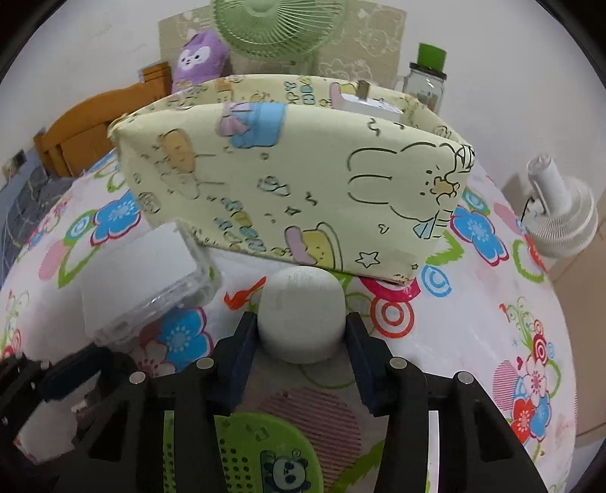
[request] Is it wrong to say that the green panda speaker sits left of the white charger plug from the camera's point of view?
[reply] No
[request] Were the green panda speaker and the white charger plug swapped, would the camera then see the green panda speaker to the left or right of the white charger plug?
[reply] Right
